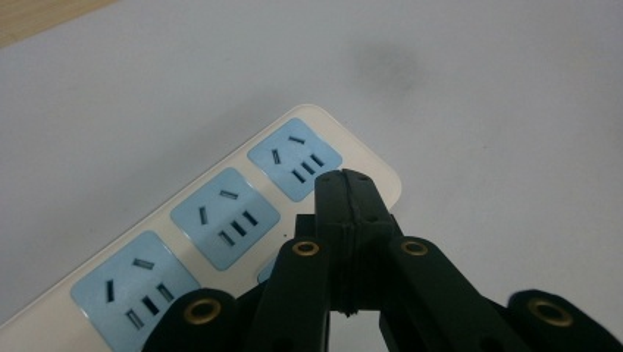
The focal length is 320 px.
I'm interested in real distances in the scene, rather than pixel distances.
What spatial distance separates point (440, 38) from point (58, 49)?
0.864 feet

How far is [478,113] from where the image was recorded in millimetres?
223

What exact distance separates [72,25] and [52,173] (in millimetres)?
105

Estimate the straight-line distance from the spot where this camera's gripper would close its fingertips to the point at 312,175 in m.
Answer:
0.038

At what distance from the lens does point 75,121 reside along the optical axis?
17.5 centimetres

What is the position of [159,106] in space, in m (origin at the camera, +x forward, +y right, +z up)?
(0.187, -0.090, 0.041)

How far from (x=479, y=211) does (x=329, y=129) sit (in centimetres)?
10.5

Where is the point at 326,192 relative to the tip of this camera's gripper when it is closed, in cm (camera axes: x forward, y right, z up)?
(-2.0, -0.5, 0.3)

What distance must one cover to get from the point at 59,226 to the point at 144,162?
4.8cm

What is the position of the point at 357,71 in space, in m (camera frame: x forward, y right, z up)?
(0.222, 0.032, 0.074)

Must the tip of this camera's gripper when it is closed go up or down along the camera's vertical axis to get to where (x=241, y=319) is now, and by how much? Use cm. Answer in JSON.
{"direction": "down", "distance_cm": 1.9}

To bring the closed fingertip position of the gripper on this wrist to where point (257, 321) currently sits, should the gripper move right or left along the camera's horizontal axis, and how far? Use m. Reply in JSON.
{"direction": "left", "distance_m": 0.018}

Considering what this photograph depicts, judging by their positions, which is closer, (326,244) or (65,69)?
(326,244)

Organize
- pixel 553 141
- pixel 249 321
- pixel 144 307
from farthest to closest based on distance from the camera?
pixel 553 141 → pixel 144 307 → pixel 249 321

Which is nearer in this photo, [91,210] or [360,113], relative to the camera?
[91,210]

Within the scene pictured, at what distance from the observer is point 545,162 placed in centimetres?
21.4

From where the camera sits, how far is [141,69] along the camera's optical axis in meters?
0.195

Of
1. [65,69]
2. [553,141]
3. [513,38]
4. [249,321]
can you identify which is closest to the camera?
[249,321]

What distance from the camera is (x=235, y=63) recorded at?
20.8cm

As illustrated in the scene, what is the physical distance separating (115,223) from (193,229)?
0.055 metres

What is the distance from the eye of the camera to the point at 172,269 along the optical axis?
123mm

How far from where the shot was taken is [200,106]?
0.626 ft

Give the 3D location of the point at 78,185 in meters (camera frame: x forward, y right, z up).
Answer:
(0.161, -0.118, -0.005)

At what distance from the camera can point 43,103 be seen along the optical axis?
6.92 inches

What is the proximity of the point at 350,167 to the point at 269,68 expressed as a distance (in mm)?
100

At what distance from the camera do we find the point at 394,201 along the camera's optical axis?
0.151 m

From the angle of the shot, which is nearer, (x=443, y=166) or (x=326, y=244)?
(x=326, y=244)
